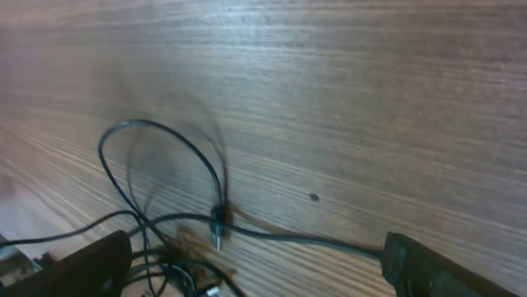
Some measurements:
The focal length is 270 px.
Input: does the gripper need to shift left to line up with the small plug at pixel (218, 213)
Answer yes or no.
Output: yes
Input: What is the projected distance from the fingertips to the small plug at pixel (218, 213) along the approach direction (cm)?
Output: roughly 8.7 centimeters
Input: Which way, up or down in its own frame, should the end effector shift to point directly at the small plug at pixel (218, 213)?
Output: down
